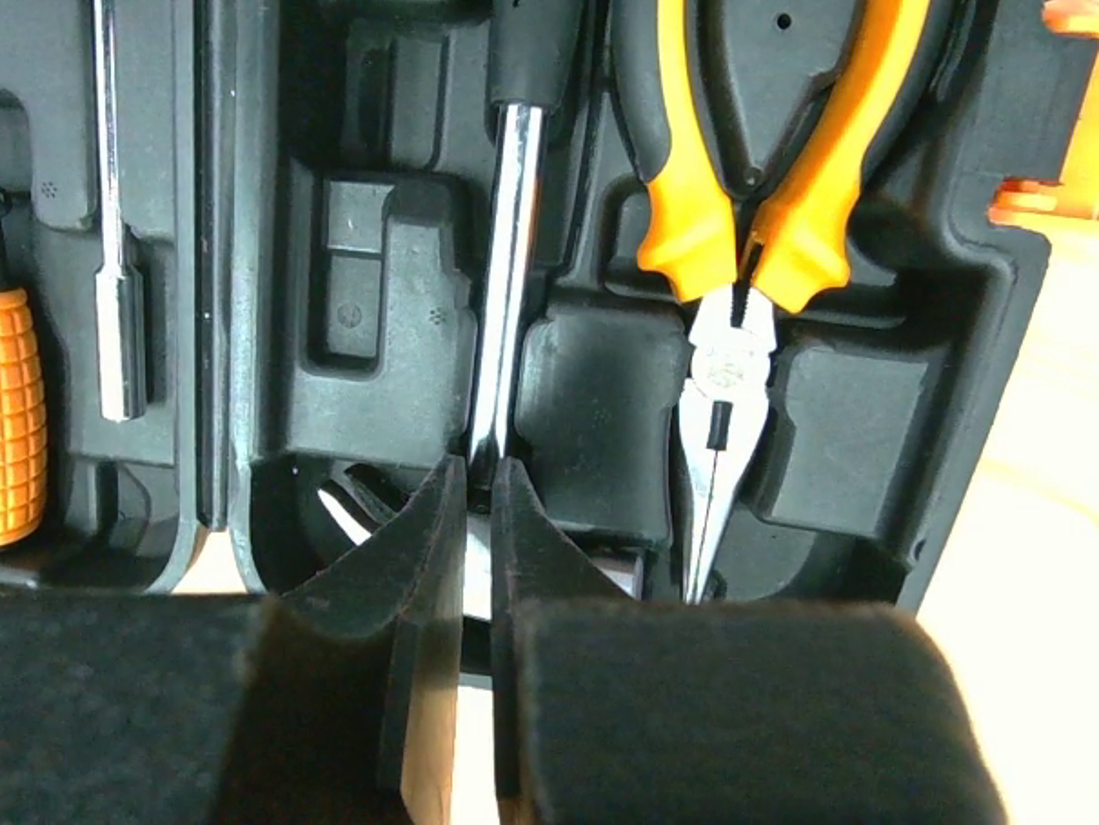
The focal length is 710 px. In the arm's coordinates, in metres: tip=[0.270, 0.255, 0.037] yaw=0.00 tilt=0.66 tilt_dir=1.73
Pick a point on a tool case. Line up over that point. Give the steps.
Tool case: at (306, 120)
Going straight down, the gripper lands at: (482, 476)
Offset right in the image ≈ -0.035 m
Offset up in the image ≈ 0.072 m
Image right, in the arm's axes = (cos(yaw), sin(yaw)) = (cos(0.00), sin(0.00)) = (1.000, 0.000)
Image up, in the arm's axes = (-sin(yaw), cos(yaw)) = (0.000, 1.000)
Move = offset right × image right + offset up × image up = -0.035 × (1.000, 0.000) + 0.072 × (0.000, 1.000) = (-0.035, 0.072) m
New position = tip + move = (0.270, 0.255) + (-0.035, 0.072) = (0.235, 0.327) m
Length of the move = √((-0.035)² + 0.072²) = 0.080 m
Already lined up (within 0.02 m)? 0.080 ≥ 0.02, so no
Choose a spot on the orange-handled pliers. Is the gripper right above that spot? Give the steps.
Orange-handled pliers: at (794, 248)
Going straight down, the gripper lands at: (482, 476)
Offset right in the image ≈ 0.060 m
Offset up in the image ≈ 0.048 m
Image right, in the arm's axes = (cos(yaw), sin(yaw)) = (cos(0.00), sin(0.00)) = (1.000, 0.000)
Image up, in the arm's axes = (-sin(yaw), cos(yaw)) = (0.000, 1.000)
Move = offset right × image right + offset up × image up = 0.060 × (1.000, 0.000) + 0.048 × (0.000, 1.000) = (0.060, 0.048) m
New position = tip + move = (0.270, 0.255) + (0.060, 0.048) = (0.330, 0.303) m
Length of the move = √(0.060² + 0.048²) = 0.077 m
Lined up (within 0.02 m)? 0.077 ≥ 0.02, so no
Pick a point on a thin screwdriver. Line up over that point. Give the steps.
Thin screwdriver: at (120, 280)
Going straight down, the gripper lands at: (482, 476)
Offset right in the image ≈ -0.080 m
Offset up in the image ≈ 0.040 m
Image right, in the arm's axes = (cos(yaw), sin(yaw)) = (cos(0.00), sin(0.00)) = (1.000, 0.000)
Image up, in the arm's axes = (-sin(yaw), cos(yaw)) = (0.000, 1.000)
Move = offset right × image right + offset up × image up = -0.080 × (1.000, 0.000) + 0.040 × (0.000, 1.000) = (-0.080, 0.040) m
New position = tip + move = (0.270, 0.255) + (-0.080, 0.040) = (0.190, 0.295) m
Length of the move = √((-0.080)² + 0.040²) = 0.089 m
Already lined up (within 0.02 m)? 0.089 ≥ 0.02, so no
